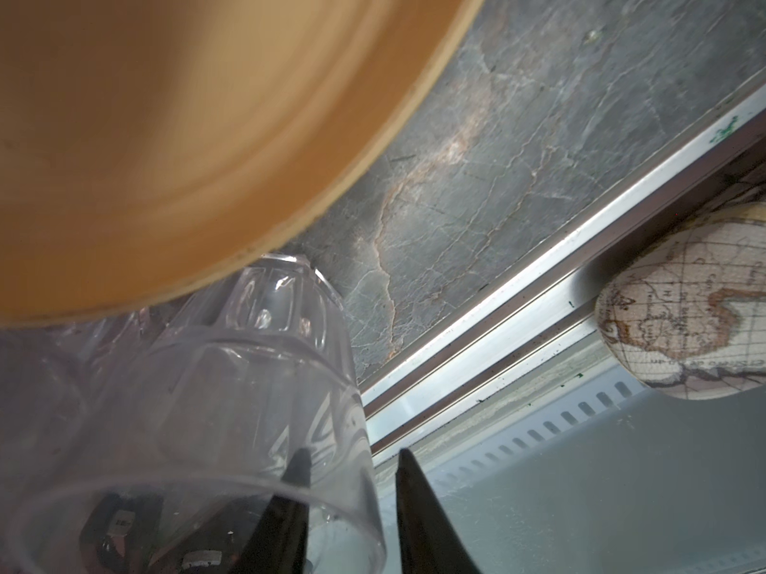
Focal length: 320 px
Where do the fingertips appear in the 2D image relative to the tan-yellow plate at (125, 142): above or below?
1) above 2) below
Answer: 2
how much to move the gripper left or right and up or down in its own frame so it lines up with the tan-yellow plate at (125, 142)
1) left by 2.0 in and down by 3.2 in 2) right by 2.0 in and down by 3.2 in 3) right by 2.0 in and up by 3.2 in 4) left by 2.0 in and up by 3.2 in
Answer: 4
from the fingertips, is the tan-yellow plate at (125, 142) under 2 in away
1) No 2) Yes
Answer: 1
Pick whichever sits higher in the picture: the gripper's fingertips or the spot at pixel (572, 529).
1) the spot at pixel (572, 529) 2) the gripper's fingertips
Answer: 2
